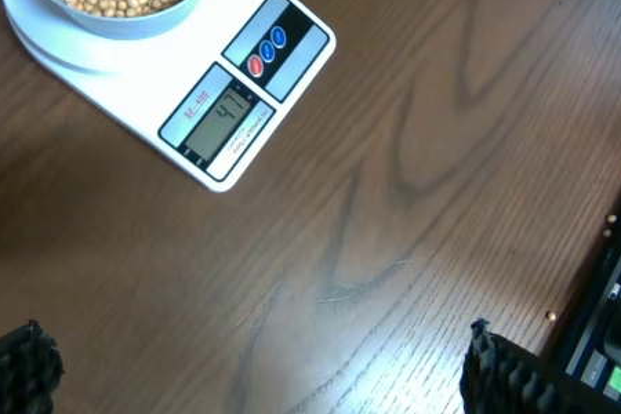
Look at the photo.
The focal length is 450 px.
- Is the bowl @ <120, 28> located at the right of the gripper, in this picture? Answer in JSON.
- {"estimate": false}
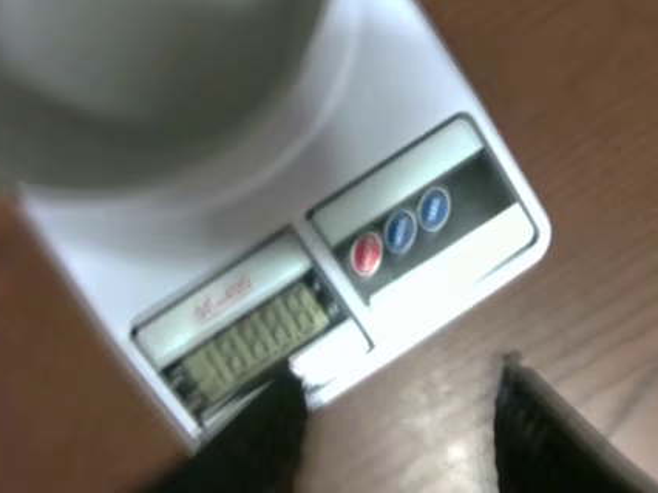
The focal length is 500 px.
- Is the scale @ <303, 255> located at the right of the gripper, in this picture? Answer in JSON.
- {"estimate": false}
